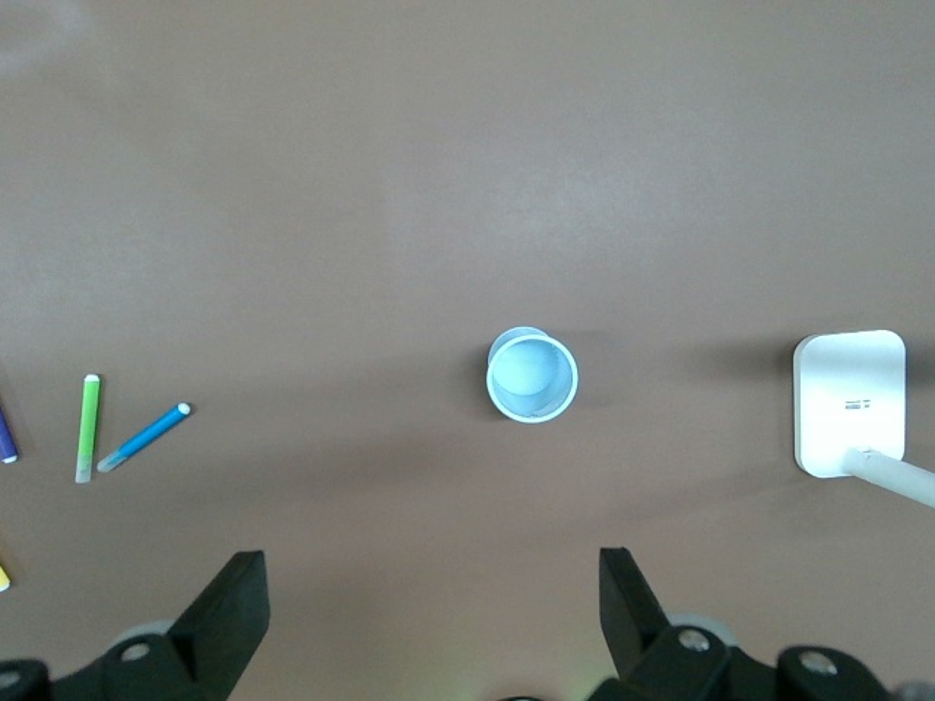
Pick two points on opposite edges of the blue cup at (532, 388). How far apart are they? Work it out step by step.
True size ≈ 9.6 cm
Opposite edges: (532, 327), (532, 422)
Size in the image = 422 - 327 = 95 px
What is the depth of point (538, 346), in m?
0.638
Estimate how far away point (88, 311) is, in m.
0.656
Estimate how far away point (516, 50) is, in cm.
61.3
